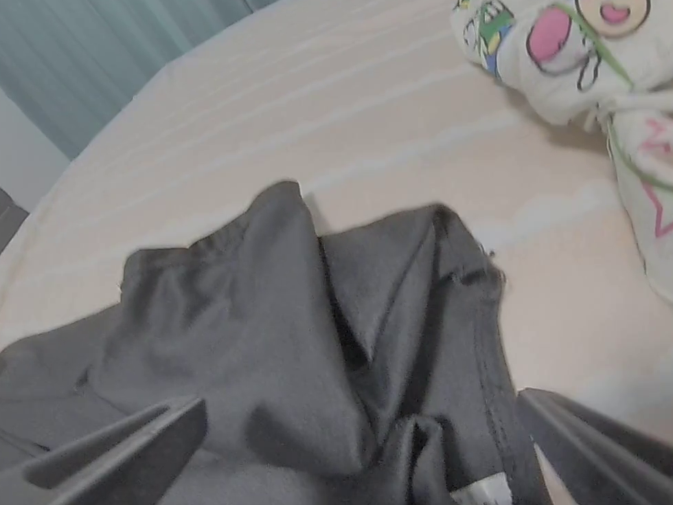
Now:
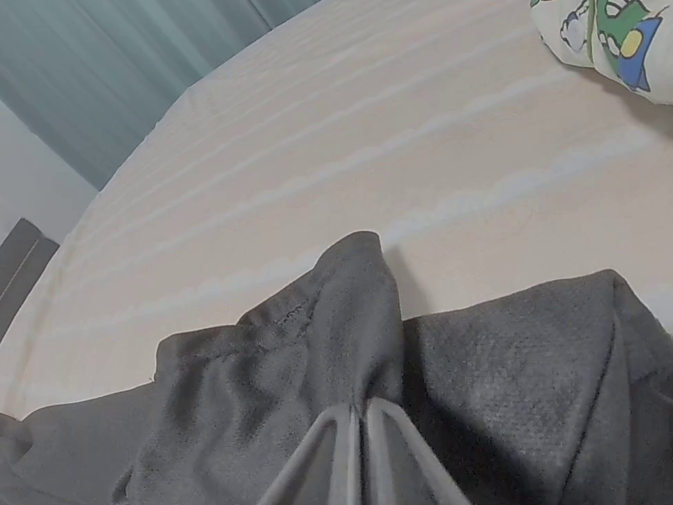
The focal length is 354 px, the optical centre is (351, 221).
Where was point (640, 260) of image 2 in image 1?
[479, 203]
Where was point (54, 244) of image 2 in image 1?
[24, 211]
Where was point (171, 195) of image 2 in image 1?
[144, 160]
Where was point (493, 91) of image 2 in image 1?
[411, 80]
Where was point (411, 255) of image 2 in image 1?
[321, 199]
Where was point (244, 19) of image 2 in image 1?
[228, 2]
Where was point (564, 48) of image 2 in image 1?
[466, 47]
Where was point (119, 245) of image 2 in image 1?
[94, 203]
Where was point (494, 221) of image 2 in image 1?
[383, 175]
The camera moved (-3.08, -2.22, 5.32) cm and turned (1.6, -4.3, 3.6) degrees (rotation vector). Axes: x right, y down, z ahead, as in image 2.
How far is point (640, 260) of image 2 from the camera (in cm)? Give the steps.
Same point in image 1: (479, 203)
Lens distortion: too large to triangulate
Estimated depth ≈ 10.4 cm
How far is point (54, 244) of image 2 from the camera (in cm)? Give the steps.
Same point in image 1: (24, 211)
Lens distortion: too large to triangulate
Estimated depth ≈ 171.5 cm
